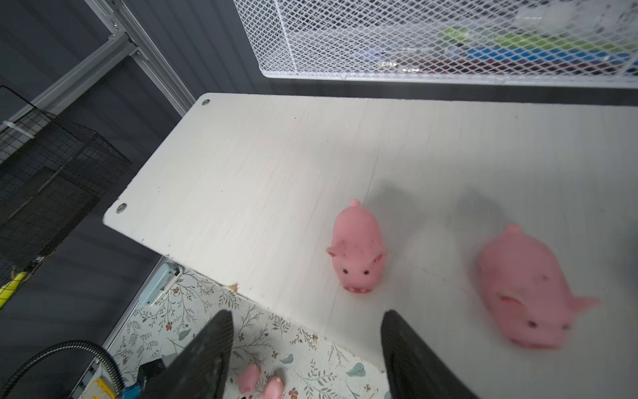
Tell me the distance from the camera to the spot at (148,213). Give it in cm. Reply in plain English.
Approximately 22.4 centimeters.
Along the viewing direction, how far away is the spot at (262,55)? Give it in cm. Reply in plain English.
The spot at (262,55) sits about 27.1 centimeters away.
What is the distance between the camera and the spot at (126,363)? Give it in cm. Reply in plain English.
51.2 centimeters or so.
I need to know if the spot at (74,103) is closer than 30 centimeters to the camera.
no
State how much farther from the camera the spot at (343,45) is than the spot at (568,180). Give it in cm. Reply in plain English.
Depth difference is 9.3 centimeters.
